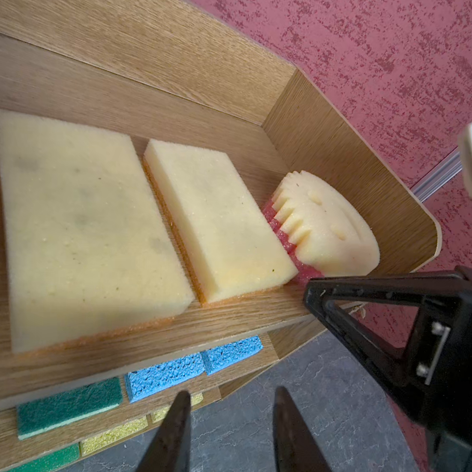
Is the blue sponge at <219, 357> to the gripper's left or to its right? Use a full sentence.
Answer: The blue sponge at <219, 357> is positioned to the gripper's left.
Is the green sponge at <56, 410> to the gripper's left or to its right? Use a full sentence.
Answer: The green sponge at <56, 410> is positioned to the gripper's left.
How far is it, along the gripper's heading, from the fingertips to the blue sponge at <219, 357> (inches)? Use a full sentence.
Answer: For the fingertips to be even with the blue sponge at <219, 357>, the arm must advance 6.5 in.
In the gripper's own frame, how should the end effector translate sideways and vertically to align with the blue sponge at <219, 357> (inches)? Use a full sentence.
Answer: To center the blue sponge at <219, 357> on the tool axis, the gripper moves 0.4 in to the left and 6.3 in down.
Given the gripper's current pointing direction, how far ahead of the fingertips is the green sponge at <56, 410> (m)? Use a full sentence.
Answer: The forward offset of the green sponge at <56, 410> from the gripper's fingertips along the tool axis is 0.078 m.
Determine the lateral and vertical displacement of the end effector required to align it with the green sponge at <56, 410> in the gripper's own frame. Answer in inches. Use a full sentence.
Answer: In the end effector's frame, pointing the fingers straight at the green sponge at <56, 410> calls for a shift of 5.0 in to the left and 4.5 in down.
